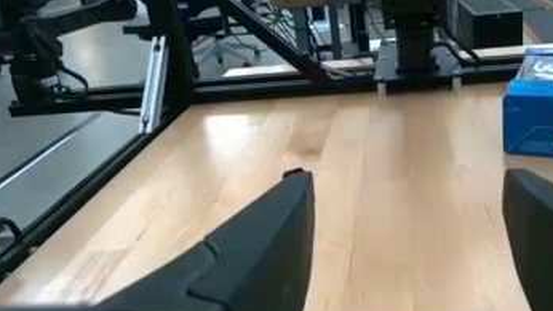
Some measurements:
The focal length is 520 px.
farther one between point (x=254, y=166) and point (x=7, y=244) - point (x=254, y=166)
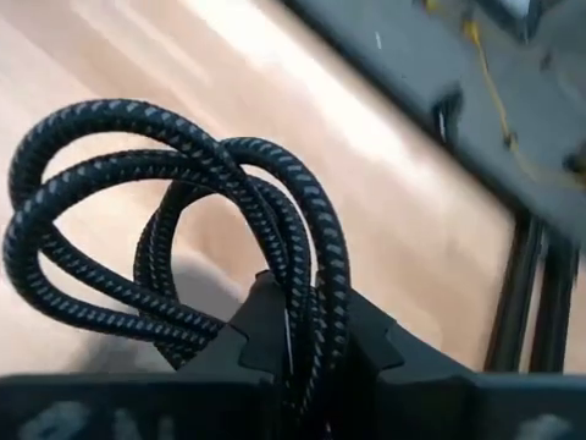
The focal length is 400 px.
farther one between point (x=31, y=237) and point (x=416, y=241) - point (x=416, y=241)
